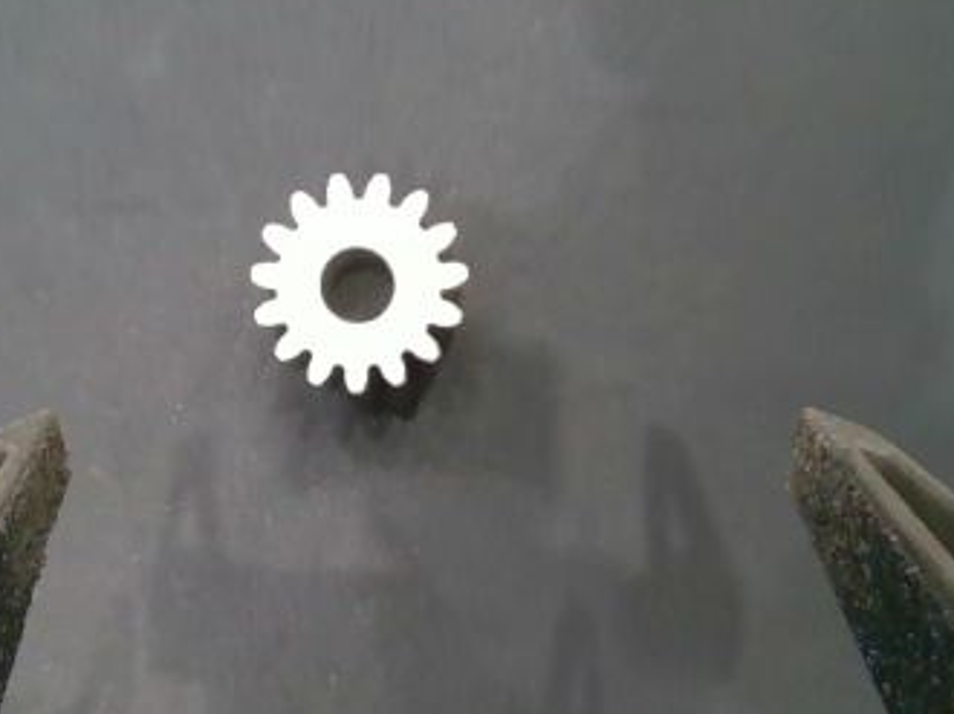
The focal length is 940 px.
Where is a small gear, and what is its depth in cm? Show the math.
Position in the image: (357, 224)
Opposite edges: (258, 284), (461, 284)
Size in pixels = 461 - 258 = 203 px
Real size: about 4.0 cm
Distance from the camera = focal length * real size / size in pixels = 940 * 4.0 / 203 = 18.5 cm
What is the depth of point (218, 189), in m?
0.21
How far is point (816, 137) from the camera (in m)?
0.20
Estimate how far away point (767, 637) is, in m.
0.21
